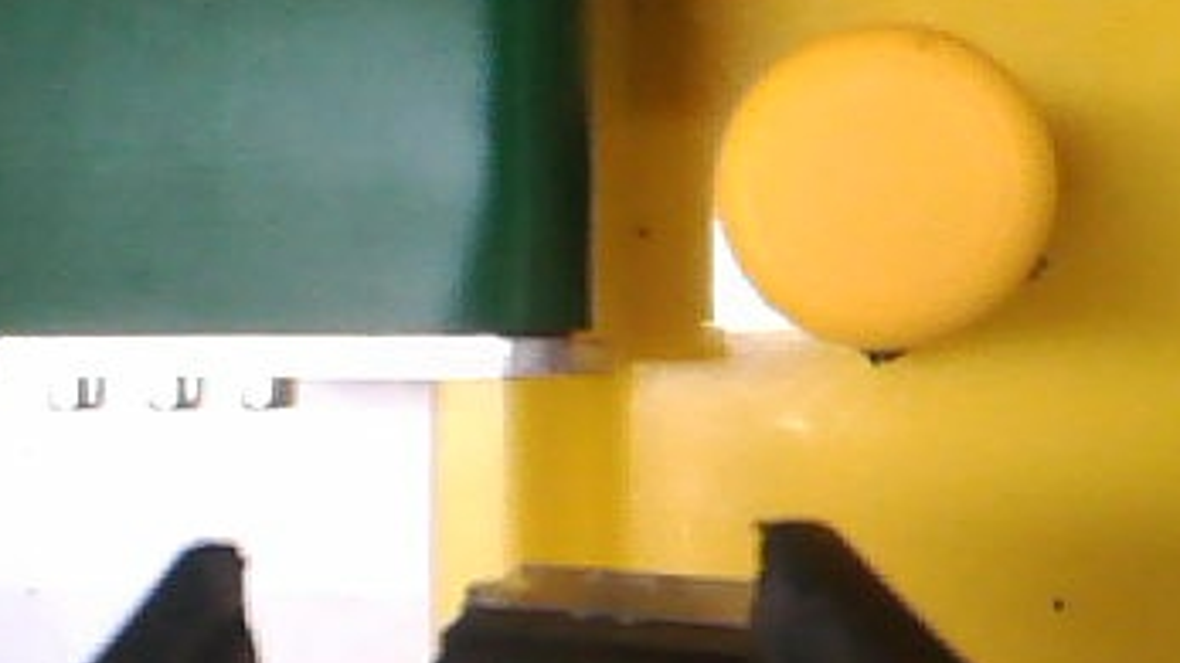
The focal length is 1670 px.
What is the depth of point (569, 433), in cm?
25.9
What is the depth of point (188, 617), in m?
0.100
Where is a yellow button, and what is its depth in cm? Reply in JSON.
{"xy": [885, 171], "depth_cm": 19.4}
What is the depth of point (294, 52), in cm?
21.7
